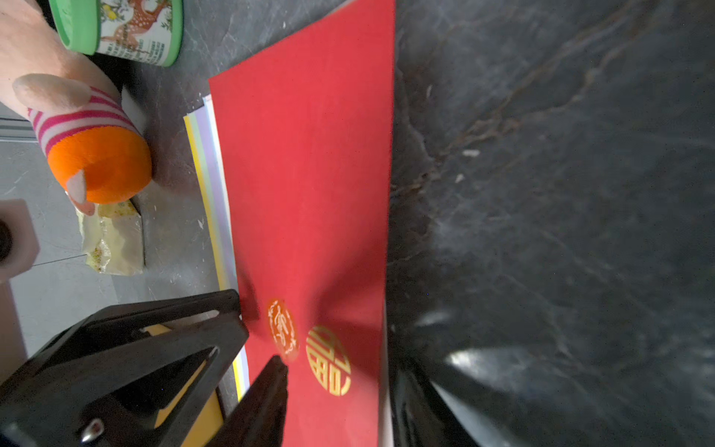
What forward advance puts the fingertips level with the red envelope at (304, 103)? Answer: About 0.047 m
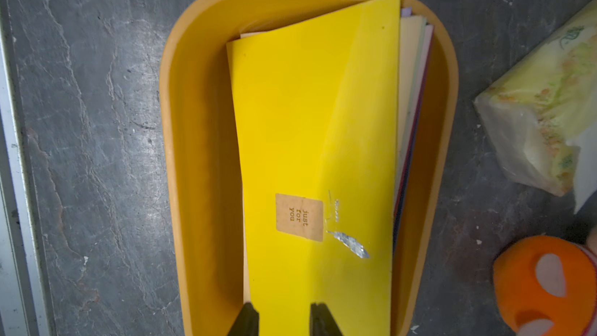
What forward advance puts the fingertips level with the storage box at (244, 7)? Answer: About 0.094 m
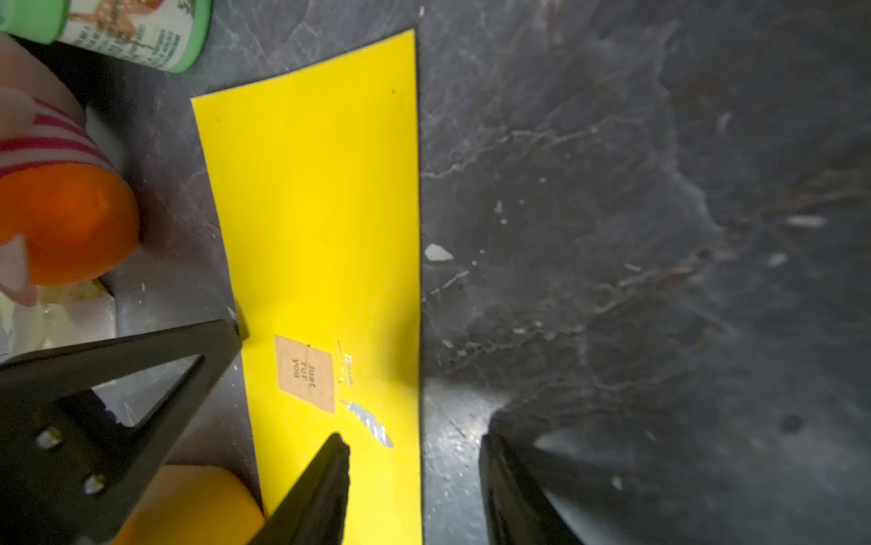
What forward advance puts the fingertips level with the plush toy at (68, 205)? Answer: About 0.082 m
